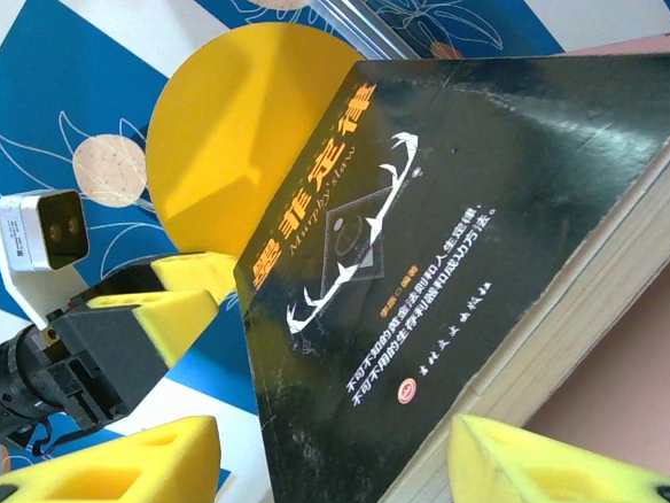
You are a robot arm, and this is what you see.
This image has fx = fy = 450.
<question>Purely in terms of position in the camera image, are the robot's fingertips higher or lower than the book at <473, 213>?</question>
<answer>lower</answer>
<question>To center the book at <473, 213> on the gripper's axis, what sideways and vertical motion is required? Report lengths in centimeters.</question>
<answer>3.9 to the right / 3.2 up</answer>
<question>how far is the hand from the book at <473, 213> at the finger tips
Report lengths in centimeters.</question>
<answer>7.1</answer>
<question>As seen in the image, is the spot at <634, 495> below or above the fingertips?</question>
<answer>below</answer>
